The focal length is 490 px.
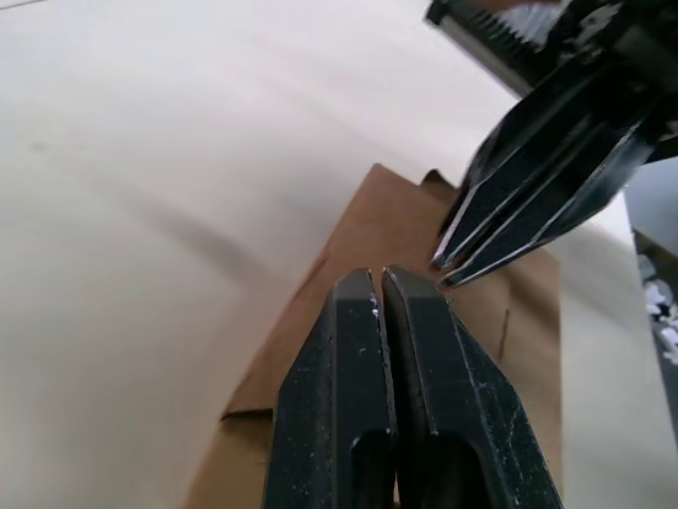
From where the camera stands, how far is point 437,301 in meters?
0.075

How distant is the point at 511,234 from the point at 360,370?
5.6 cm

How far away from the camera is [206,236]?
0.185 meters

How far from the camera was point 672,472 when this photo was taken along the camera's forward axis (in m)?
0.205

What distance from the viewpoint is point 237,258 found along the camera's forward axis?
7.19 inches

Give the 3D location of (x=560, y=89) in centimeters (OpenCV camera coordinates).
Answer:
(5.4, -4.0, 11.7)

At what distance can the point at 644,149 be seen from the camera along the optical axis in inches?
4.69

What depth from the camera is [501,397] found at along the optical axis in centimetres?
6.3

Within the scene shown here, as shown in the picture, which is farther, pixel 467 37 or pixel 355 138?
pixel 355 138

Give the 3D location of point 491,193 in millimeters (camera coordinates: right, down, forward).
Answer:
(33, -13, 104)

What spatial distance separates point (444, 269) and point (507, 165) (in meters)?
0.027

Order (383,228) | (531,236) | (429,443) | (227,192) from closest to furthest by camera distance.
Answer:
(429,443) → (531,236) → (383,228) → (227,192)

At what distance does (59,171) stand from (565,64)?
0.172m

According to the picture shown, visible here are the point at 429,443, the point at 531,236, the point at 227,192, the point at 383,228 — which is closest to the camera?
the point at 429,443

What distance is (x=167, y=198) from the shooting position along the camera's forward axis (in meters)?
0.190

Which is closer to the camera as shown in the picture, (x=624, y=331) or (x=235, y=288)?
(x=235, y=288)

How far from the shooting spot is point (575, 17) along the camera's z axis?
0.132m

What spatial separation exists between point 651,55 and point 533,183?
44 mm

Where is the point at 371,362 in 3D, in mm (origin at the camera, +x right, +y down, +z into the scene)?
(4, 14, 65)

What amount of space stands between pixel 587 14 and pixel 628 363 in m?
0.186

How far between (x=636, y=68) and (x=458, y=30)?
5.5cm

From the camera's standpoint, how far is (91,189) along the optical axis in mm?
178

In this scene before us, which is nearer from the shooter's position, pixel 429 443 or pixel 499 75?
pixel 429 443
